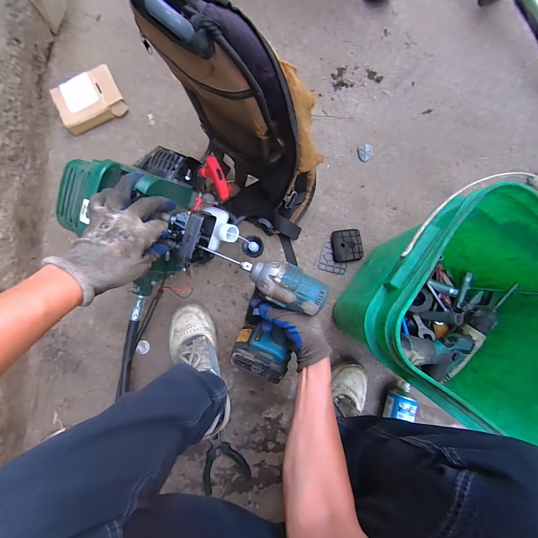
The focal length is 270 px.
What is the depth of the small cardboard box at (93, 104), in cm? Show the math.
Edges: (58, 114), (117, 87)
Actual size ≈ 16.7 cm
Size in the image = sqrt((117 - 58)^2 + (114 - 87)^2) = 65 px
Depth = focal length * actual size / size in the image = 270 * 16.7 / 65 = 69.4 cm
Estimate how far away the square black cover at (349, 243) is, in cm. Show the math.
Edges: (347, 229), (347, 263)
Actual size ≈ 8.6 cm
Size in the image = 263 - 229 = 34 px
Depth = focal length * actual size / size in the image = 270 * 8.6 / 34 = 68.3 cm
